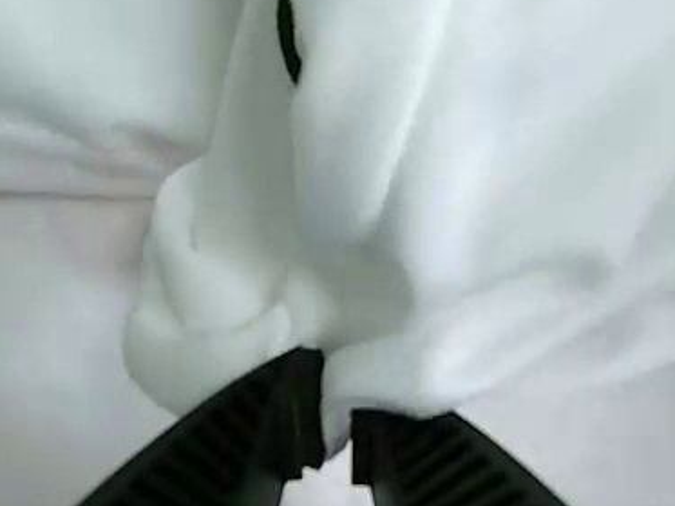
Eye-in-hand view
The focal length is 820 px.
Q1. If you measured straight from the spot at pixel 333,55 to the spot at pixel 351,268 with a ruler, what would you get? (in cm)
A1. Best guess: 3.5 centimeters.

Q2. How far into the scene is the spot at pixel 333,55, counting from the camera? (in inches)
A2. Depth: 4.9 inches.

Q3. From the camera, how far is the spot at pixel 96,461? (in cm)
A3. About 19.7 centimeters from the camera.

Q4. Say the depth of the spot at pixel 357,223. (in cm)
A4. Estimated at 13.1 centimeters.

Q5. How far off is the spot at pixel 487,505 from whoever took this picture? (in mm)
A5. The camera is 97 millimeters from the spot at pixel 487,505.

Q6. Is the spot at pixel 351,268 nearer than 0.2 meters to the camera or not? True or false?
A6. True

